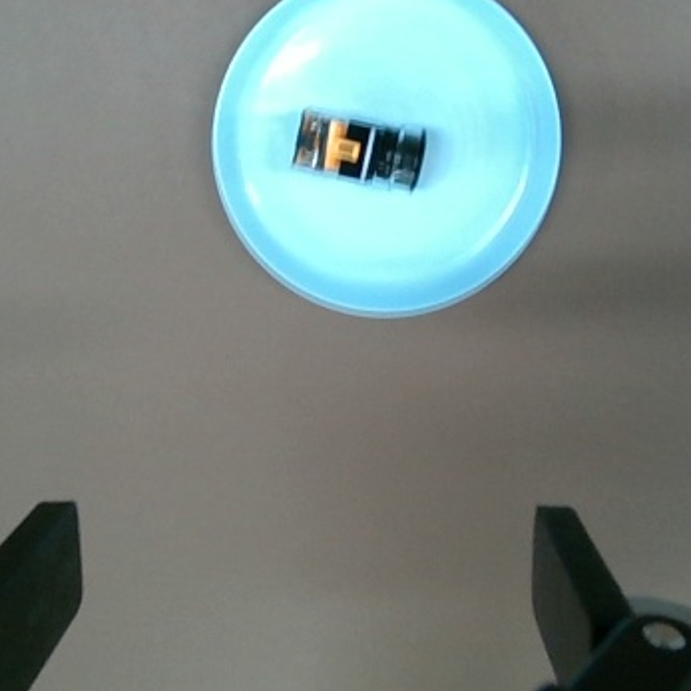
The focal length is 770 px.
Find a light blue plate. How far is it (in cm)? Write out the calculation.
Location: (377, 42)
Endpoints: (214, 140), (560, 140)
Apparent span = 560 - 214 = 346 px
True span ≈ 18.5 cm
Distance = focal length · true span / apparent span = 770 · 18.5 / 346 = 41.2 cm
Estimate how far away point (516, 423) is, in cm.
46.5
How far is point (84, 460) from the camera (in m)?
0.487
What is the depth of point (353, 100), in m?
0.419
